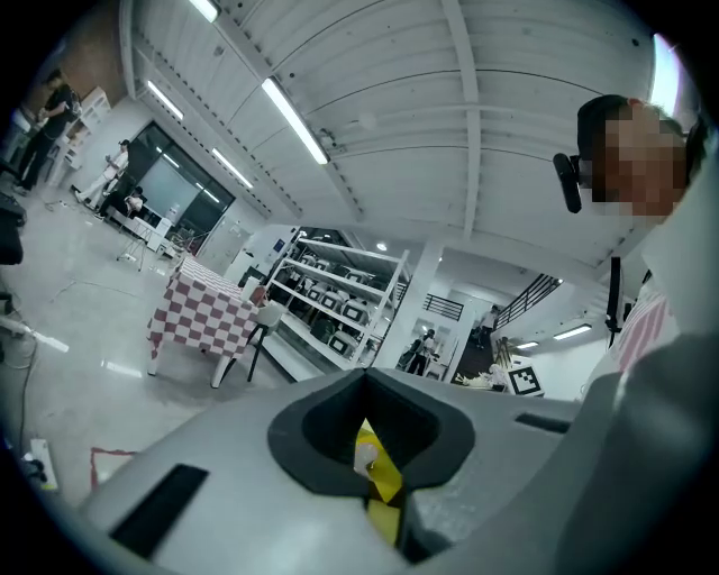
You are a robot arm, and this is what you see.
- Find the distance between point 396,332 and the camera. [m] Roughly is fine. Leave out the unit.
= 2.09
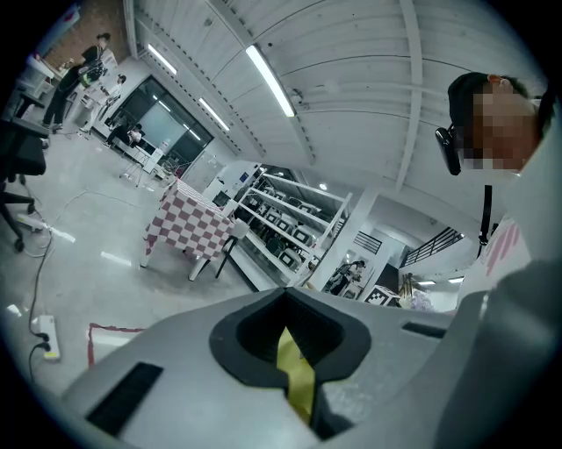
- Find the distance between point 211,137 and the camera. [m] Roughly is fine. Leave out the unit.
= 4.03
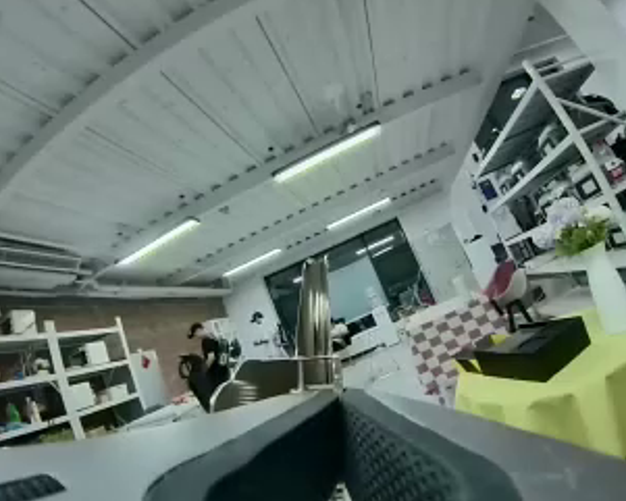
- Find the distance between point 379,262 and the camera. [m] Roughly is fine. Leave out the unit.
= 6.03
